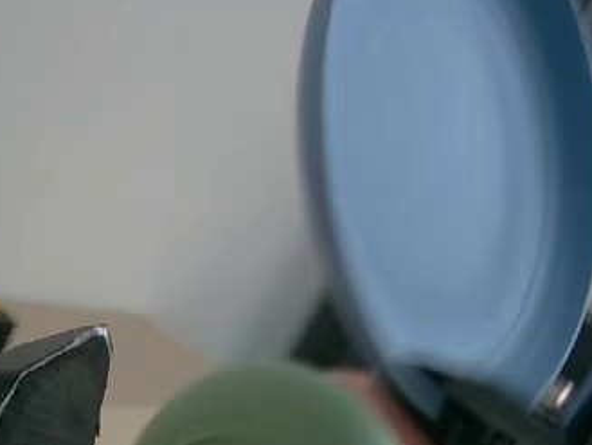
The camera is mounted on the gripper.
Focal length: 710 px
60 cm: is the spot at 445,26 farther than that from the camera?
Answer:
No.
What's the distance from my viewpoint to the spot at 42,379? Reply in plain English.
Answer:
7.7 cm.
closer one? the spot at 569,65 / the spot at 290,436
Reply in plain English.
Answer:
It looks like the spot at 290,436 is nearer.
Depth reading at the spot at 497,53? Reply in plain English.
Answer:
Depth: 31.5 cm.
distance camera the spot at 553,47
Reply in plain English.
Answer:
33.2 cm.
